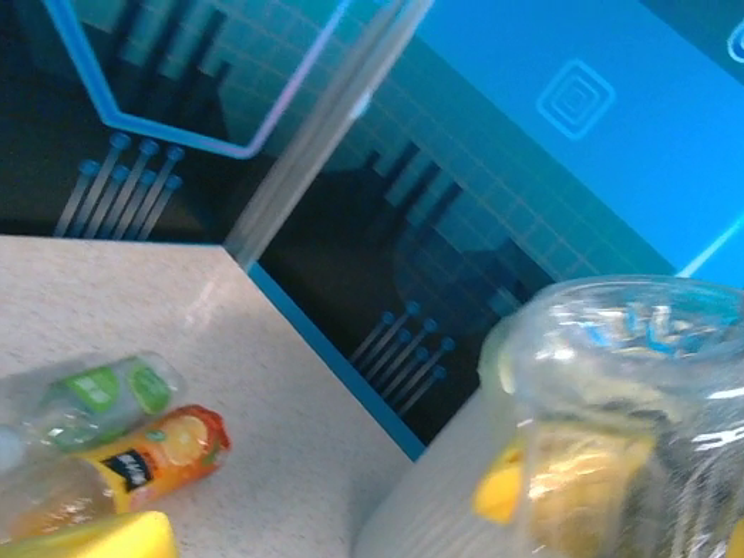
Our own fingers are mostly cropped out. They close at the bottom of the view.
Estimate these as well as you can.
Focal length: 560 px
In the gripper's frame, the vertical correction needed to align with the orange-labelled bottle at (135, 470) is 0.188 m down.
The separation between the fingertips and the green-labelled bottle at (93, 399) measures 0.418 m.
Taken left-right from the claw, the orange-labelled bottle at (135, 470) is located 0.223 m to the left.
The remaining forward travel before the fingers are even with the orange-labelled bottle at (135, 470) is 0.236 m.
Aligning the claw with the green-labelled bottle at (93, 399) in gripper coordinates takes 0.270 m to the left and 0.156 m down.
